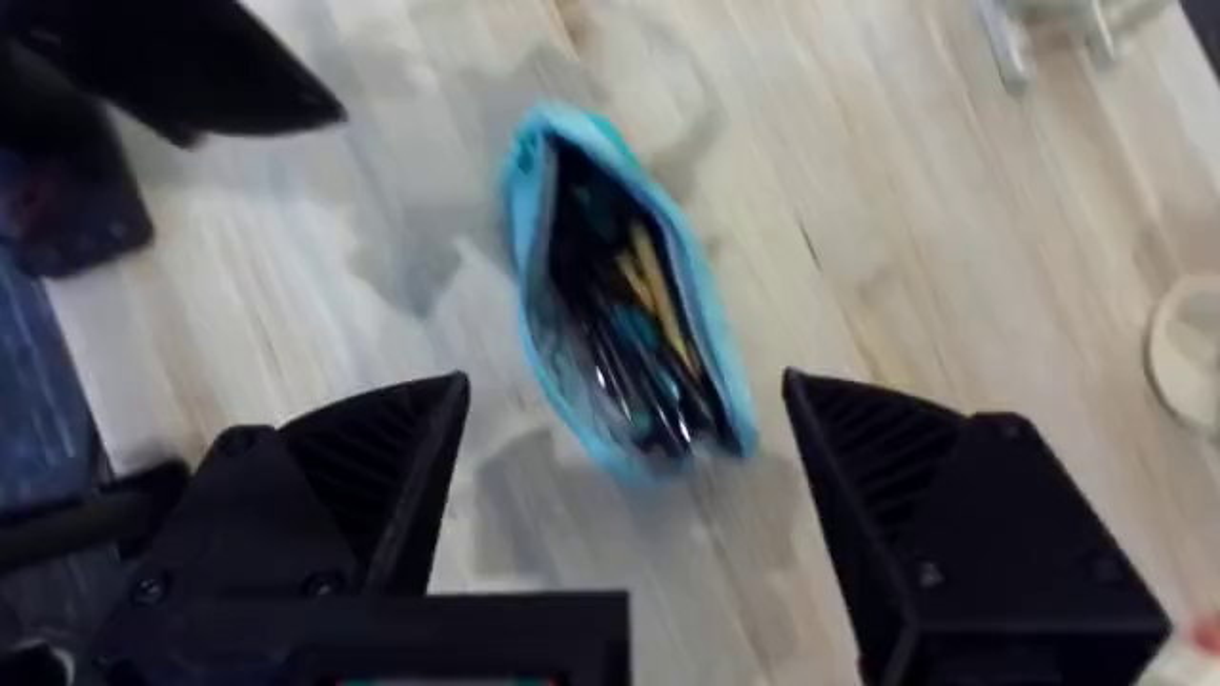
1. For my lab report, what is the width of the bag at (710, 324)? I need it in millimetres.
102mm
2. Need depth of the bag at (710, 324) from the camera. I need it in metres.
0.367m
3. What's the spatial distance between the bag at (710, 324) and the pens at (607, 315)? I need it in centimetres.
6.5cm
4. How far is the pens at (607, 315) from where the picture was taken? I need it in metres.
0.402m
